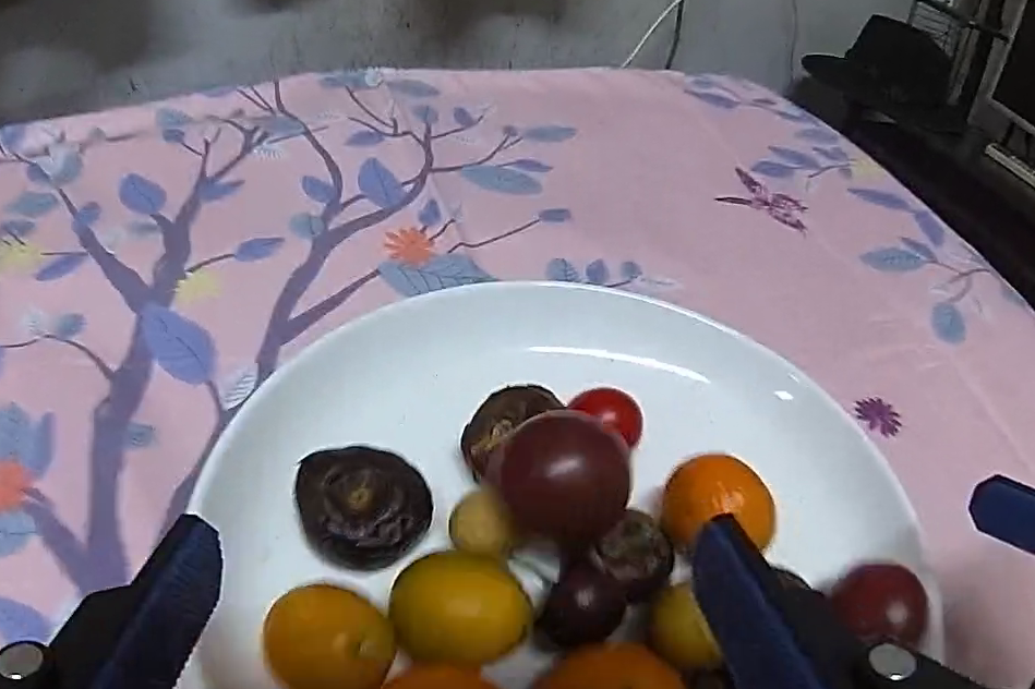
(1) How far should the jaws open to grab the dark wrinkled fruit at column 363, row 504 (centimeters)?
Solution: About 4.3cm
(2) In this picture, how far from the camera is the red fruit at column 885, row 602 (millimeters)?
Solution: About 165mm
